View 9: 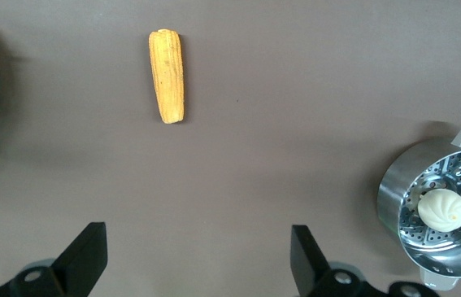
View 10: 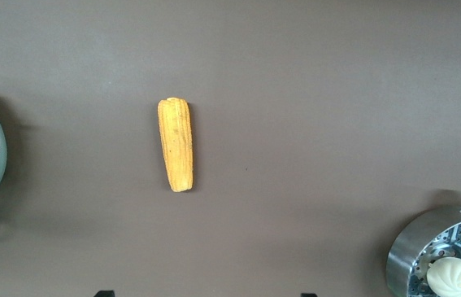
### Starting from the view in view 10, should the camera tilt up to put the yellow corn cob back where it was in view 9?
no

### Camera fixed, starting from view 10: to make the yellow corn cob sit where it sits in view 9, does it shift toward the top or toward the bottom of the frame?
toward the top

